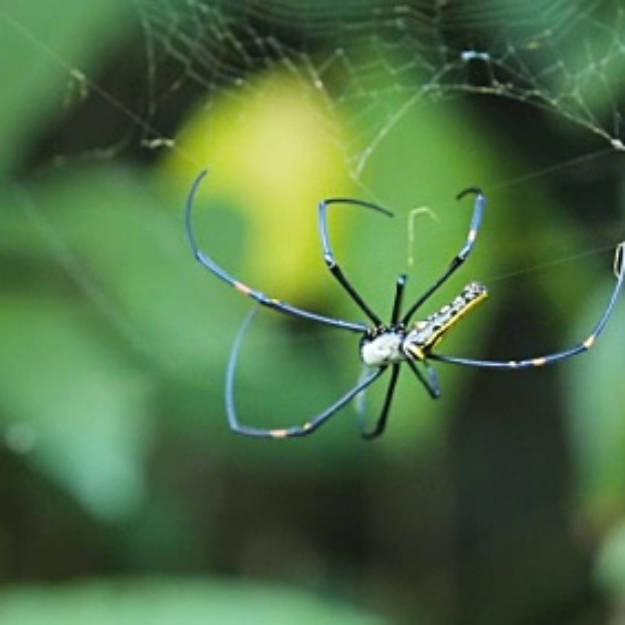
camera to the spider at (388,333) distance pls About 69.9cm
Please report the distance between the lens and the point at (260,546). About 93.0cm
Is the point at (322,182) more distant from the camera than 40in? No
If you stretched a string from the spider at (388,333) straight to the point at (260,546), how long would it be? About 24.4cm
